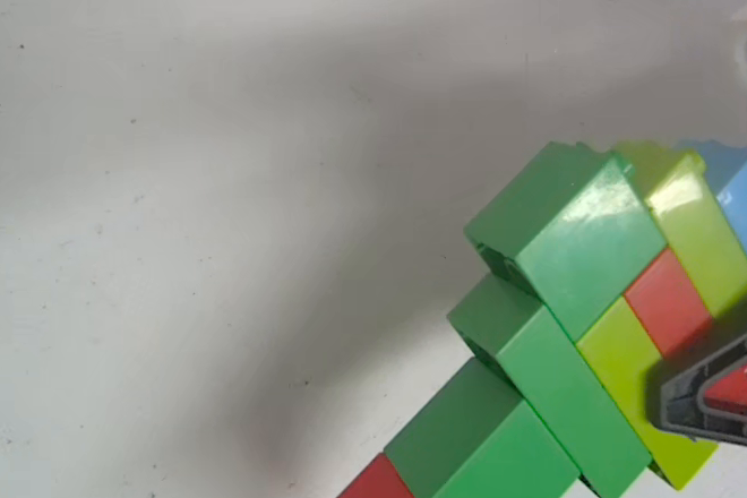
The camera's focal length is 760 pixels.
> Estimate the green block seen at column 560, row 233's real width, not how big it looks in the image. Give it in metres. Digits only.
0.043
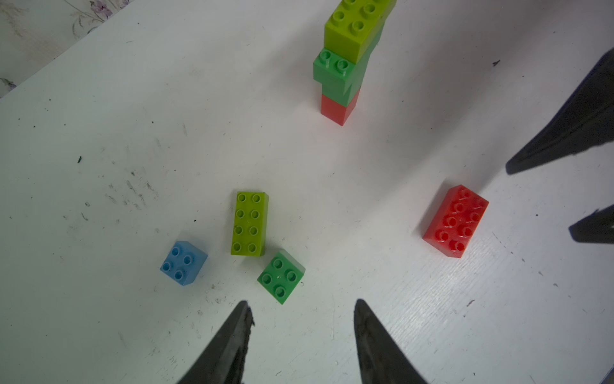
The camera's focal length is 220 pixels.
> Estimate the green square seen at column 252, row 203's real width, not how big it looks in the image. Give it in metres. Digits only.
0.034
